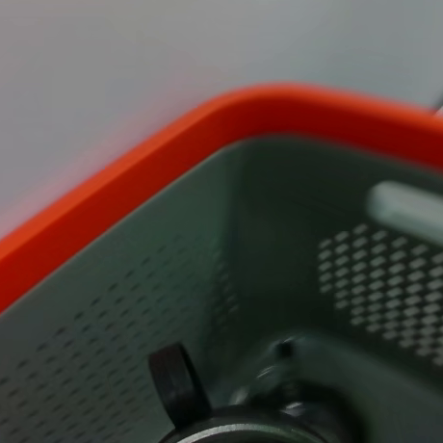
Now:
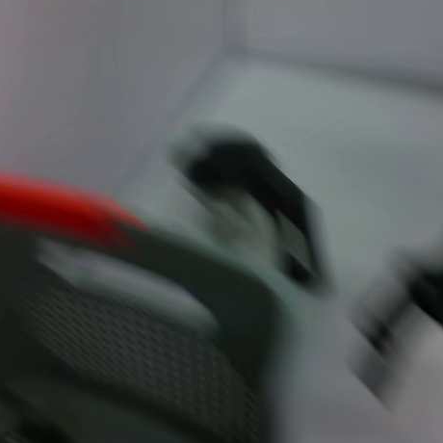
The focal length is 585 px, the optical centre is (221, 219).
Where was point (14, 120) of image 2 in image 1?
[348, 52]
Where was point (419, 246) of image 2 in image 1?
out of view
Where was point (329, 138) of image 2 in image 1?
out of view
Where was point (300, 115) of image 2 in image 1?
out of view
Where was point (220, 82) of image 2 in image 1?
out of view
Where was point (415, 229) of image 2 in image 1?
out of view
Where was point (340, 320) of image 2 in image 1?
out of view
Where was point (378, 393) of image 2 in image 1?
out of view
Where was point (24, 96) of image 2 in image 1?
[363, 22]
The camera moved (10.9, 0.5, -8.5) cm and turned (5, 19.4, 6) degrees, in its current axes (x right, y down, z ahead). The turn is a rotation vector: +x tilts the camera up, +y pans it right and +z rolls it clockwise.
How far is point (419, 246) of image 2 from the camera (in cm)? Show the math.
Match in image 1: out of view, so can't triangulate
Estimated depth ≈ 57.0 cm
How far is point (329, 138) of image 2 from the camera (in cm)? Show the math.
Match in image 1: out of view, so can't triangulate
Estimated depth ≈ 69.3 cm
